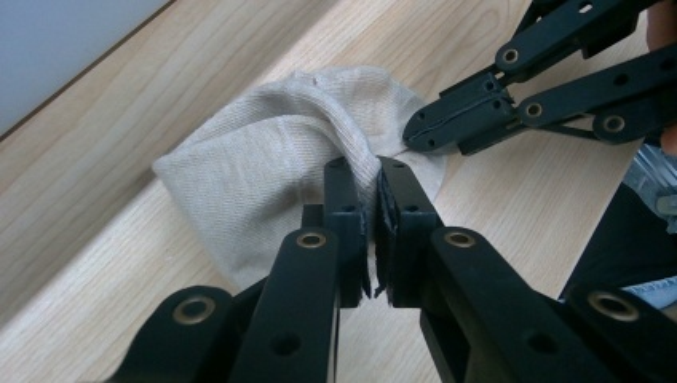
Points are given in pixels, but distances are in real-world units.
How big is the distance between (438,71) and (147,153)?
135mm

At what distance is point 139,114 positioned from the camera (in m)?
0.131

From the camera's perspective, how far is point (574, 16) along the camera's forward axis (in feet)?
0.356

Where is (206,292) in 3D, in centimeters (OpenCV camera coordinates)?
(-2.4, 1.8, 6.3)

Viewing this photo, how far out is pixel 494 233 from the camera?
167 mm

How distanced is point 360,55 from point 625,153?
163 mm

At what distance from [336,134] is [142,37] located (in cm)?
9.1

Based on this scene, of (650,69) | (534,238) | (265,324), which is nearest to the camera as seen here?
(265,324)

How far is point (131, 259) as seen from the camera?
0.125 m

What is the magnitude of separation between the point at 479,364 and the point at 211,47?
0.471ft

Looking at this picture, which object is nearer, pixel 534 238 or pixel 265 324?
pixel 265 324

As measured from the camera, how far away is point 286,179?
112 millimetres

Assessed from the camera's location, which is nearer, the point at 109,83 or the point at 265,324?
the point at 265,324

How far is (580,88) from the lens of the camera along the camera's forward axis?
0.107m

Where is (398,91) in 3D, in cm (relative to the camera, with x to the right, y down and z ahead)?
(2.5, -4.1, 14.3)

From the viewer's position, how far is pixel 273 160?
11.1cm

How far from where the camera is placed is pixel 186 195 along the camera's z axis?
0.111 meters
